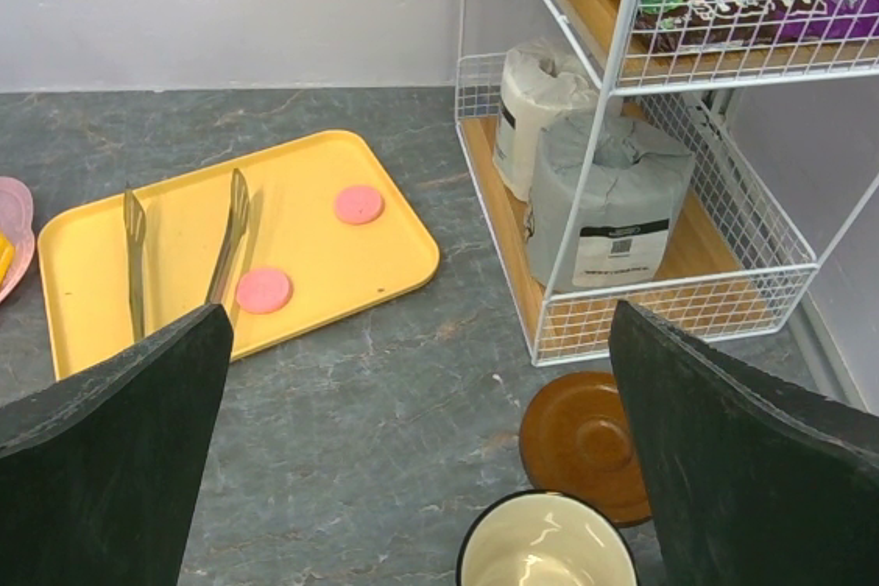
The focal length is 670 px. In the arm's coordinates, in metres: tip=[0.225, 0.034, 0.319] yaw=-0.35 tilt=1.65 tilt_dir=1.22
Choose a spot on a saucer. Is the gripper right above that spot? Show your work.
Saucer: pixel (585, 444)
Where the gripper would land: below the image
Error right in the image ≈ 0.103 m
Error up in the image ≈ 0.123 m
Image right, in the arm's axes = (cos(yaw), sin(yaw)) = (cos(-0.35), sin(-0.35)) = (0.939, -0.343)
Image up, in the arm's axes = (-sin(yaw), cos(yaw)) = (0.343, 0.939)
Move = error right × image right + error up × image up = 0.103 × (0.939, -0.343) + 0.123 × (0.343, 0.939) = (0.139, 0.080) m
New position = tip + move = (0.225, 0.034) + (0.139, 0.080) = (0.364, 0.114) m
Length of the move = √(0.139² + 0.080²) = 0.160 m
Lined up (within 0.02 m)? 0.160 ≥ 0.02, so no
